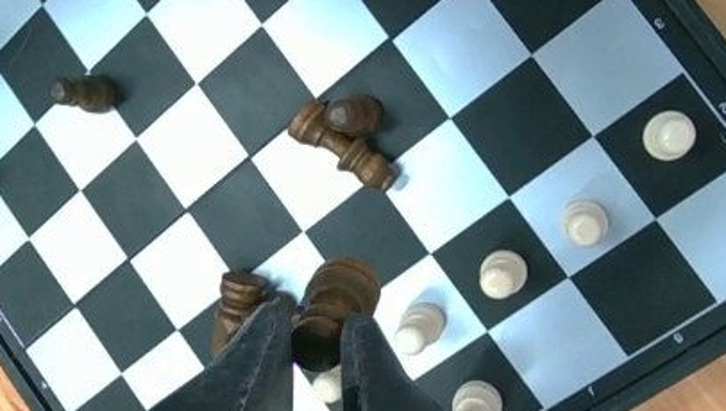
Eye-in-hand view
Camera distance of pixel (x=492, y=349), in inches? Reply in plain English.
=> Somewhere near 11.2 inches.
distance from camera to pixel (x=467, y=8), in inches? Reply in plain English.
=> It's roughly 10.8 inches from the lens.
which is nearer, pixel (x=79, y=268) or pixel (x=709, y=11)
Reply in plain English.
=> Pixel (x=709, y=11) is closer to the camera.
